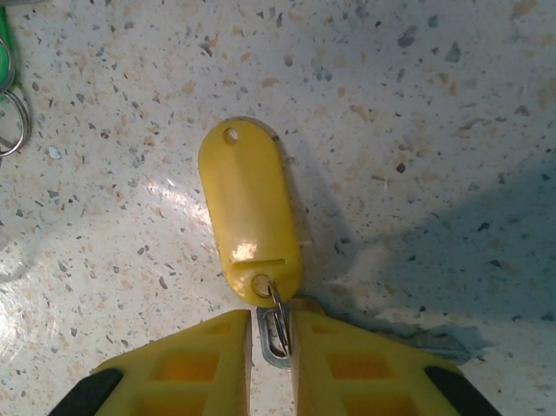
What's the actual width across the yellow-tagged key? Answer: 0.021 metres.
The yellow-tagged key length? Answer: 0.049 metres.
How far does the camera sit from the yellow-tagged key? Answer: 0.092 metres.
